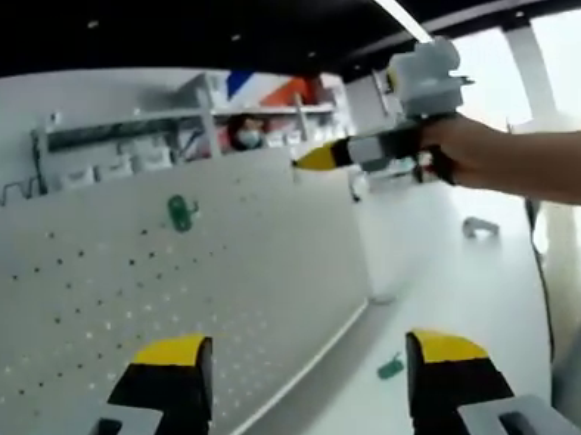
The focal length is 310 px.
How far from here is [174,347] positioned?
9.4cm

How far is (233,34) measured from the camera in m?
3.034

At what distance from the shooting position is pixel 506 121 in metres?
4.098

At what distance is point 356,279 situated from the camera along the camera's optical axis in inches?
25.36

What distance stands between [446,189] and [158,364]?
1785 millimetres

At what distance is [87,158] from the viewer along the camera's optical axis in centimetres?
230.5

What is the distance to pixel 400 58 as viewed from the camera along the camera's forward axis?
254 mm

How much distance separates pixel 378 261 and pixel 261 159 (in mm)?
579

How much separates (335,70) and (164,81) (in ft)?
10.433

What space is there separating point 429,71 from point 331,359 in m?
0.468

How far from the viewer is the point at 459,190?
144.8cm

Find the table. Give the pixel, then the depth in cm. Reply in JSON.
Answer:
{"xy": [418, 301], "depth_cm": 60.1}

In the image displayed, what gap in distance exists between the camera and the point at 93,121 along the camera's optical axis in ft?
6.324

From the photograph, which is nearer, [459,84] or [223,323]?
[459,84]

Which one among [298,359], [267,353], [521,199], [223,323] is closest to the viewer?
[223,323]

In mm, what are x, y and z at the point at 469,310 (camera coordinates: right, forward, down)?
(327, 496, 179)

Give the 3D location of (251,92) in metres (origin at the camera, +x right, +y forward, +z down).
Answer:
(-0.538, 3.954, -1.669)

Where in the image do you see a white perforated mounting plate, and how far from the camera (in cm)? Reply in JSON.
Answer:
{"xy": [123, 301], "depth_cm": 28.9}

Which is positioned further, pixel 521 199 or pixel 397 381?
pixel 521 199
